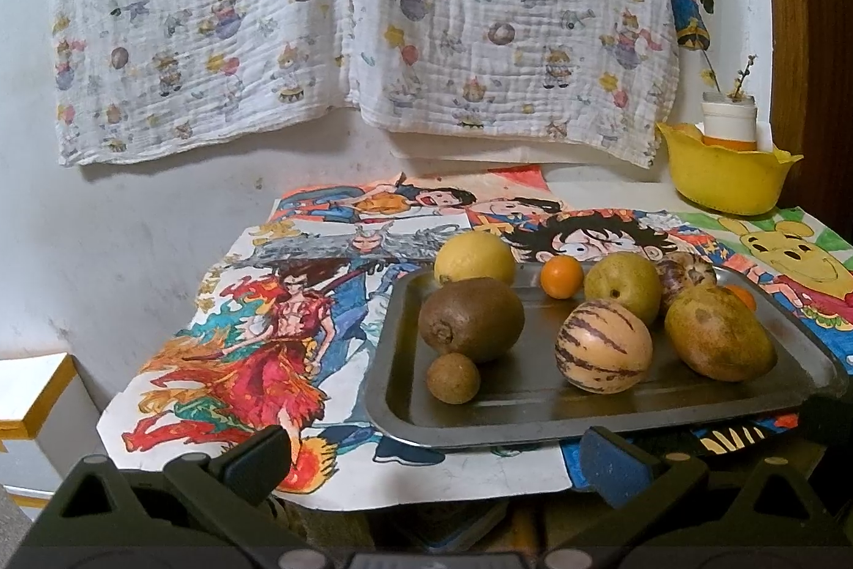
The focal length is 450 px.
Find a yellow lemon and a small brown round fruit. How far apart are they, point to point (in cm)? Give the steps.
Yellow lemon: pixel (475, 258), depth ≈ 31.2 cm
Small brown round fruit: pixel (454, 377), depth ≈ 23.1 cm
Difference across the image ≈ 7.4 cm
Depth difference = 31.2 − 23.1 = 8.1 cm
Distance = √(difference across the image² + depth difference²) = √(7.4² + 8.1²) = 11.0 cm
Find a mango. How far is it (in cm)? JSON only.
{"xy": [718, 331], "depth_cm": 21.7}
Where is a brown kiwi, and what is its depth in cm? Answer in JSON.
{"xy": [470, 319], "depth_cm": 24.8}
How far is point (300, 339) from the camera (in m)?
0.315
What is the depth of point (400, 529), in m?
0.191
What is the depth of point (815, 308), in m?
0.270
